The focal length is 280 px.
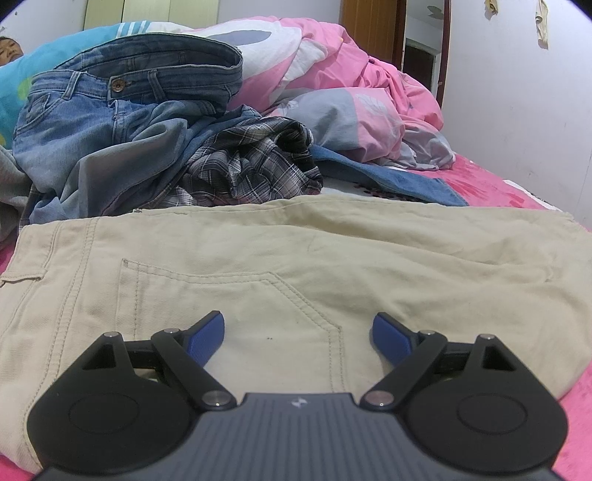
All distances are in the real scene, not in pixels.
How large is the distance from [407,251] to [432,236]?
0.045m

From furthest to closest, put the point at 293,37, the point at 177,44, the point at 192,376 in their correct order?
the point at 293,37 > the point at 177,44 > the point at 192,376

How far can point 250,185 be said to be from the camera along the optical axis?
288 millimetres

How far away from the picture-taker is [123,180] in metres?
0.239

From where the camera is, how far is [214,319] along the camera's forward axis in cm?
12.7

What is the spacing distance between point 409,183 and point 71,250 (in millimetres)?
440

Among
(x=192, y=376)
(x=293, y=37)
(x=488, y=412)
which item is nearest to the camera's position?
(x=488, y=412)

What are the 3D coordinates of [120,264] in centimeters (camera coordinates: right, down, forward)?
(-11.8, 0.7, 15.7)

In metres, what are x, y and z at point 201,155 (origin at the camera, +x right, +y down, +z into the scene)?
(-0.110, -0.112, 0.290)

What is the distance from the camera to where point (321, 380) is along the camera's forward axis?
0.127 metres

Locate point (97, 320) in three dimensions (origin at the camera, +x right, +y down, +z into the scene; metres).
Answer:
(-0.114, 0.038, 0.125)

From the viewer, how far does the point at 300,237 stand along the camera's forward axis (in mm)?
221

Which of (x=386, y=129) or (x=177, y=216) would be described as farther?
(x=386, y=129)

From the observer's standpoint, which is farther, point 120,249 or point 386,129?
point 386,129

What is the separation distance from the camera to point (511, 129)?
1.153m

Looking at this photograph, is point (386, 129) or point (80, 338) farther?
point (386, 129)

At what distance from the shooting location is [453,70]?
4.818 feet

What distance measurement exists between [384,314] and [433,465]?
10.4cm

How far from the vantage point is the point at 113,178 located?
0.229 meters

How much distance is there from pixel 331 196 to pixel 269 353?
0.170 meters

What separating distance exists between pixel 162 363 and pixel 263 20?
0.668 m

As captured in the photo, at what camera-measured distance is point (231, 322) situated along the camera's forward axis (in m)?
0.152

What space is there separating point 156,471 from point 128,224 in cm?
19.7
